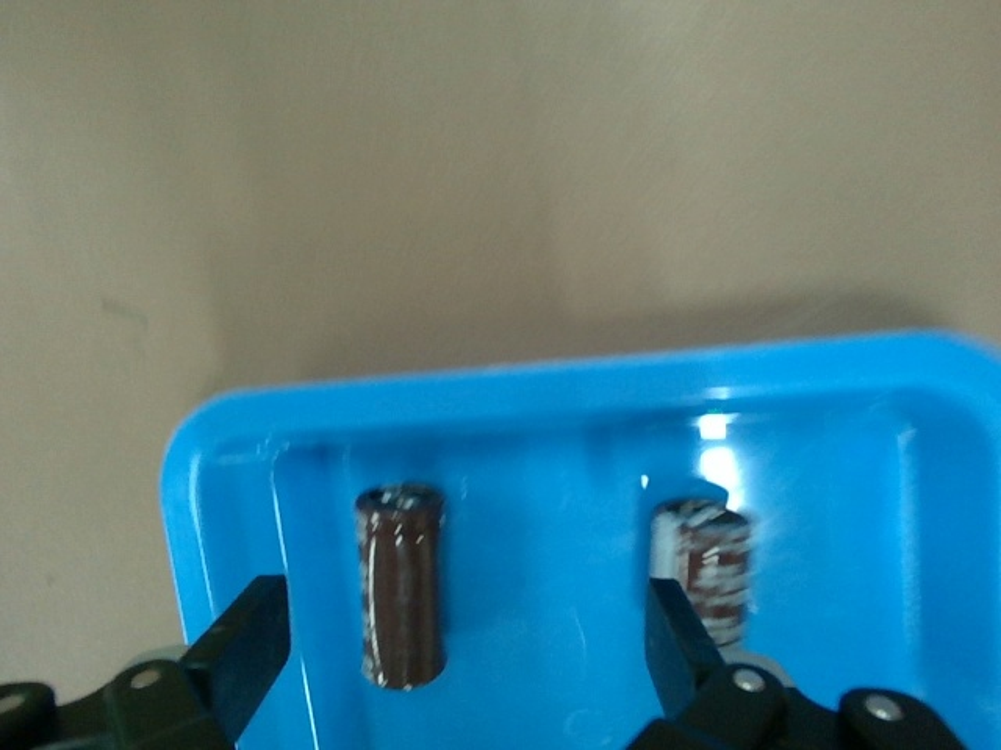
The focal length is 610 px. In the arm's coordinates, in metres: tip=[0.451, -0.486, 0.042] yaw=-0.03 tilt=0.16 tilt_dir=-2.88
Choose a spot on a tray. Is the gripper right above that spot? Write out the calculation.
Tray: at (548, 407)
Spot straight below the gripper: (496, 541)
Error right in the picture ≈ 0.021 m
Error up in the picture ≈ 0.054 m
Picture right, in the arm's axes = (cos(yaw), sin(yaw)) = (cos(-0.03), sin(-0.03)) = (1.000, -0.030)
Picture up, in the arm's axes = (-sin(yaw), cos(yaw)) = (0.030, 1.000)
Move = error right × picture right + error up × picture up = 0.021 × (1.000, -0.030) + 0.054 × (0.030, 1.000) = (0.023, 0.053) m
Target = tip + move = (0.451, -0.486) + (0.023, 0.053) = (0.474, -0.433) m
Length of the move = √(0.023² + 0.053²) = 0.058 m
Lined up (within 0.02 m)? 0.058 ≥ 0.02, so no
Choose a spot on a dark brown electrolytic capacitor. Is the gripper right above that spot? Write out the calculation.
Dark brown electrolytic capacitor: at (402, 586)
Spot straight below the gripper: (496, 541)
Error right in the picture ≈ -0.026 m
Error up in the picture ≈ -0.006 m
Picture right, in the arm's axes = (cos(yaw), sin(yaw)) = (cos(-0.03), sin(-0.03)) = (1.000, -0.030)
Picture up, in the arm's axes = (-sin(yaw), cos(yaw)) = (0.030, 1.000)
Move = error right × picture right + error up × picture up = -0.026 × (1.000, -0.030) + (-0.006) × (0.030, 1.000) = (-0.026, -0.005) m
Target = tip + move = (0.451, -0.486) + (-0.026, -0.005) = (0.425, -0.491) m
Length of the move = √((-0.026)² + (-0.005)²) = 0.026 m
Lined up (within 0.02 m)? 0.026 ≥ 0.02, so no
